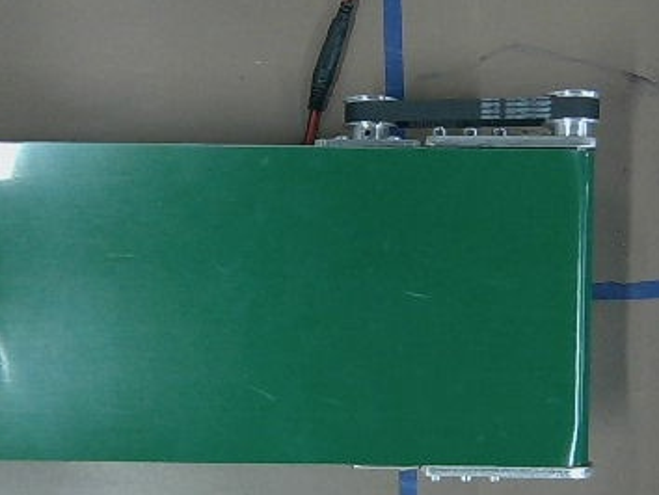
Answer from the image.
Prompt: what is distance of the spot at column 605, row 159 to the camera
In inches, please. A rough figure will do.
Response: 18 in

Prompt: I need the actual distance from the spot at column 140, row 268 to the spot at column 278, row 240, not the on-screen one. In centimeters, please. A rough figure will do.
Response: 7 cm

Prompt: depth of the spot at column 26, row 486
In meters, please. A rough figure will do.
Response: 0.48 m

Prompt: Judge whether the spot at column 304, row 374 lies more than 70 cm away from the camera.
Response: No

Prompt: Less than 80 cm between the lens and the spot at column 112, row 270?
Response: Yes

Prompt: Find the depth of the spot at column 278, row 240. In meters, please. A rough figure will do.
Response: 0.41 m

